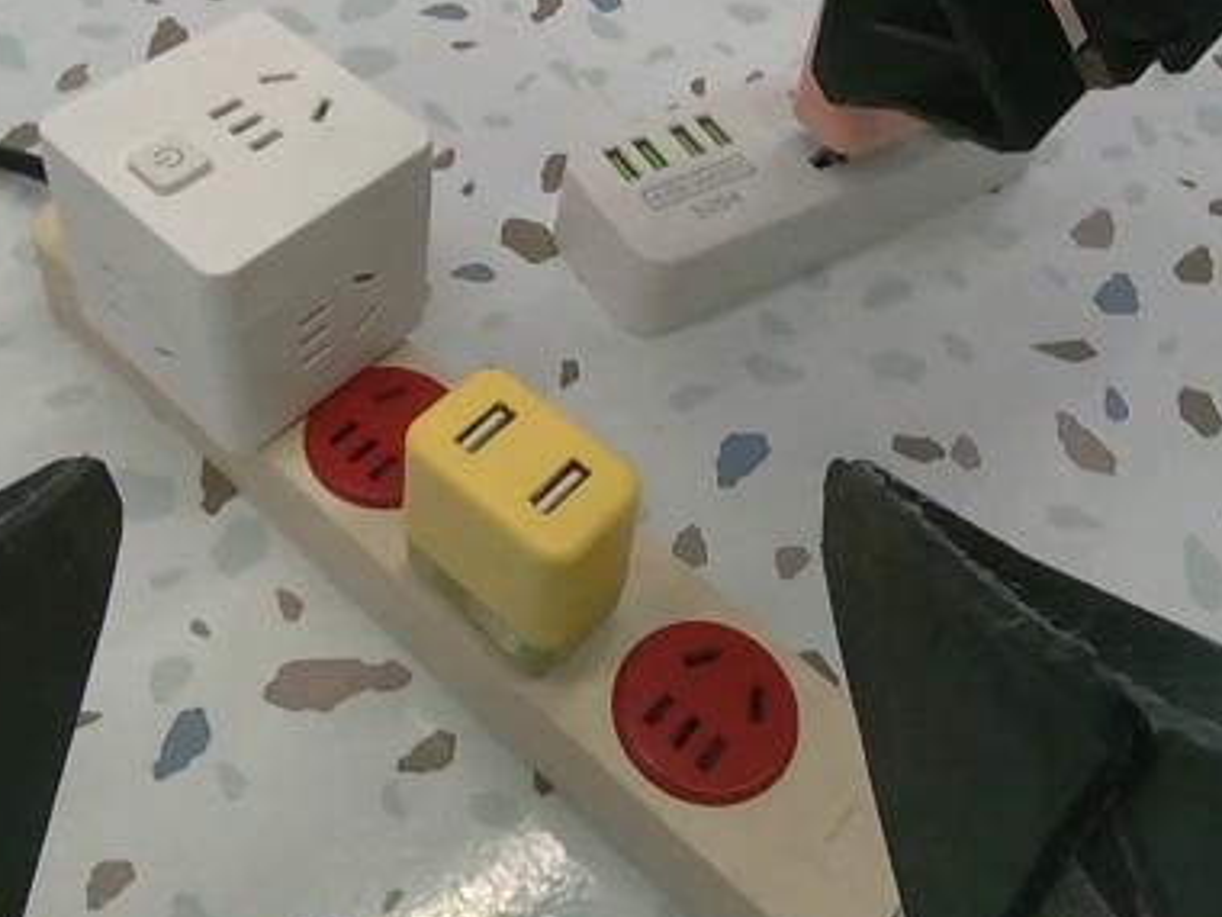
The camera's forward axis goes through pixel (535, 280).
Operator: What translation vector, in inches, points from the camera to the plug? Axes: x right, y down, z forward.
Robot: (3.2, -1.7, 12.6)
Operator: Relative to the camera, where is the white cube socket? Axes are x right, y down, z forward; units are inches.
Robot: (-2.2, -0.4, 9.3)
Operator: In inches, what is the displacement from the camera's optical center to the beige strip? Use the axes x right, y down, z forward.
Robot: (1.7, 4.1, 9.0)
